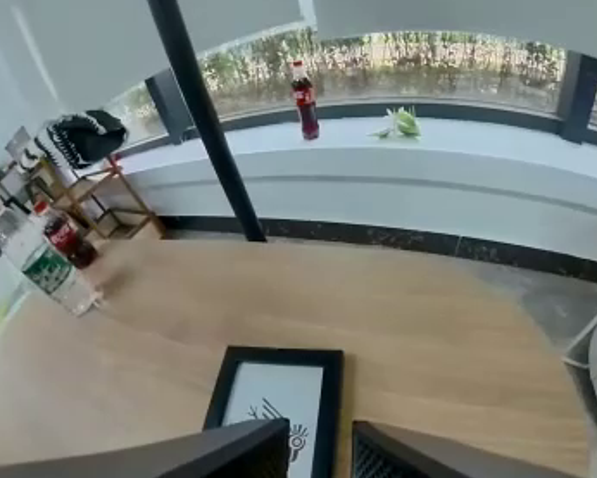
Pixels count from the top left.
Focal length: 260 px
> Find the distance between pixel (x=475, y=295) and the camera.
Approx. 0.221 m
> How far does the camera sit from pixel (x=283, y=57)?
Approx. 1.025 m
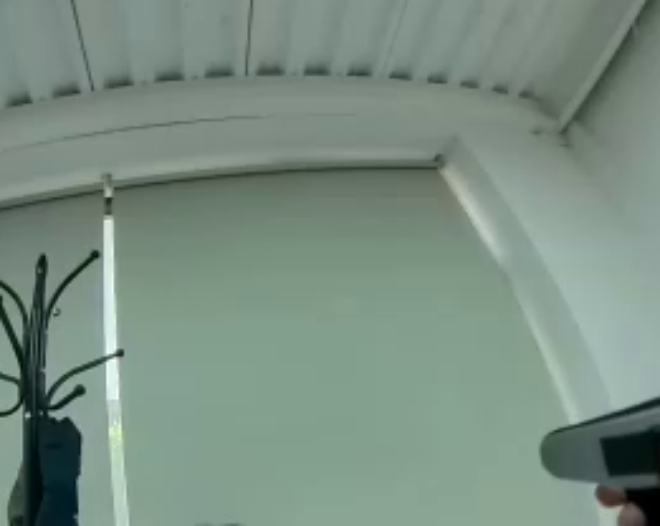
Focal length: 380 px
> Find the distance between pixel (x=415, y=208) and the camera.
Approx. 1.913 m
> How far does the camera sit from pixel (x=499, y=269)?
Approx. 1.835 m
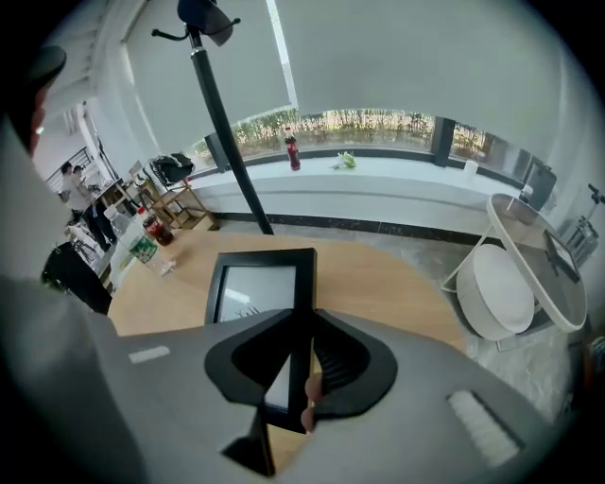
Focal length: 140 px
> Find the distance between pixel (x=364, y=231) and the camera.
Approx. 0.915 m
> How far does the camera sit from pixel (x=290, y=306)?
Approx. 0.113 m
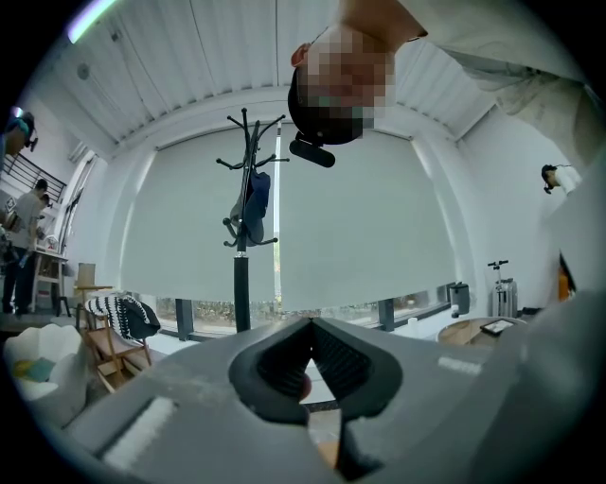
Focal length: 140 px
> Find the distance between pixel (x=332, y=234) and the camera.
Approx. 1.036 m
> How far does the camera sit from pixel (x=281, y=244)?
Approx. 0.996 m
